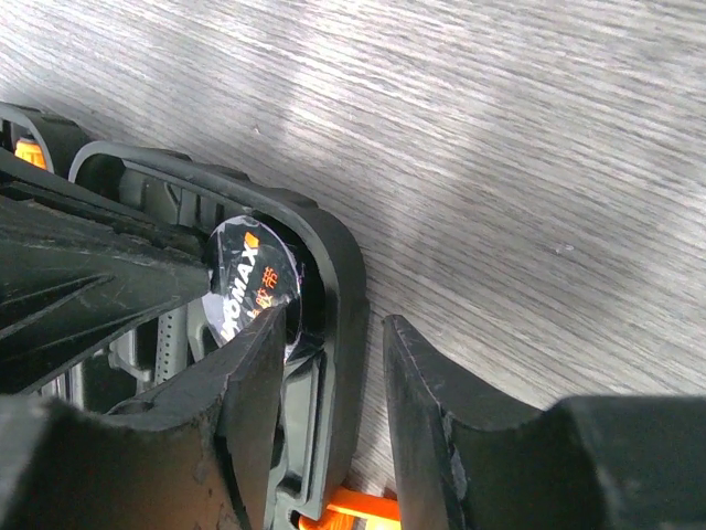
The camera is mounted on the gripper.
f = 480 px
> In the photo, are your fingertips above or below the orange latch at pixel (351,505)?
above
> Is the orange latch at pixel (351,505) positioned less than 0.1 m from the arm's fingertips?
yes
